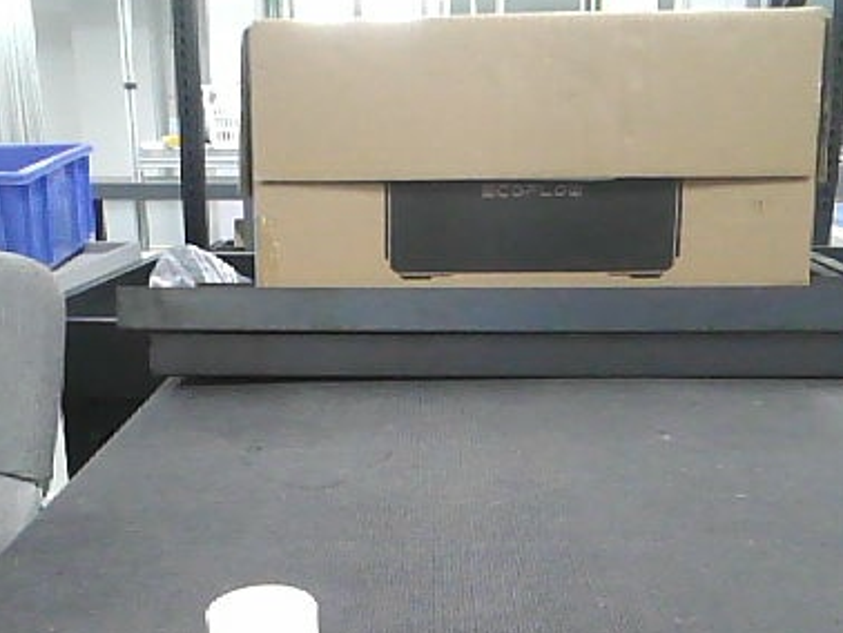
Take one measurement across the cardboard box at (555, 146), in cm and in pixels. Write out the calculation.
True size ≈ 46.1 cm
Edges: (244, 149), (817, 145)
Apparent size = sqrt((817 - 244)^2 + (149 - 145)^2) = 573 px
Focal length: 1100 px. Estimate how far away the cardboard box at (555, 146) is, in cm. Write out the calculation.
Depth = focal length * true size / apparent size = 1100 * 46.1 / 573 = 88.5 cm
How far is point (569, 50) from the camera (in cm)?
89.9
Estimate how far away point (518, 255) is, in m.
0.93
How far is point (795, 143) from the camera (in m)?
0.89
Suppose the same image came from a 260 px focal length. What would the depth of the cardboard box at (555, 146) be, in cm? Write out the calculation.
Depth = focal length * true size / apparent size = 260 * 46.1 / 573 = 20.9 cm
